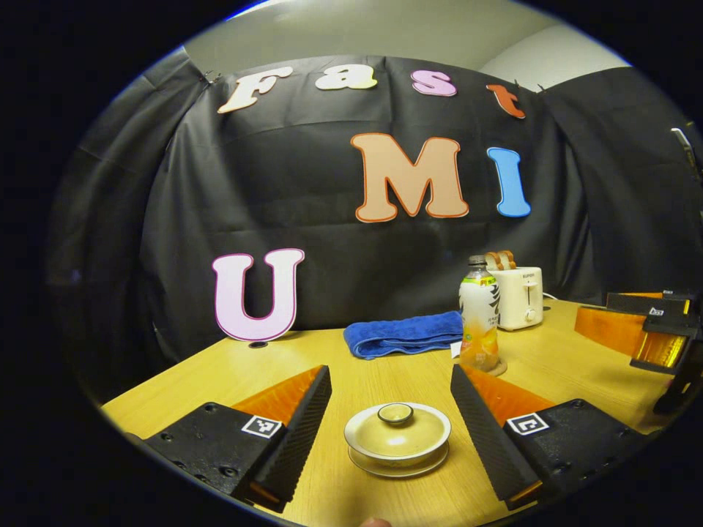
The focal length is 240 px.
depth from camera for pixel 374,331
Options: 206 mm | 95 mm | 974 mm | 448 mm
448 mm
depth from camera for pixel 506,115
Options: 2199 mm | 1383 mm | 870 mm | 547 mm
547 mm
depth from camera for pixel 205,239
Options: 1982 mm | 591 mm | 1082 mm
591 mm
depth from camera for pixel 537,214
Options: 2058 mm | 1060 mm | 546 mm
546 mm
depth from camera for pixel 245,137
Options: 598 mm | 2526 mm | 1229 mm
598 mm
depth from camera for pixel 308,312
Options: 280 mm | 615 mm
615 mm
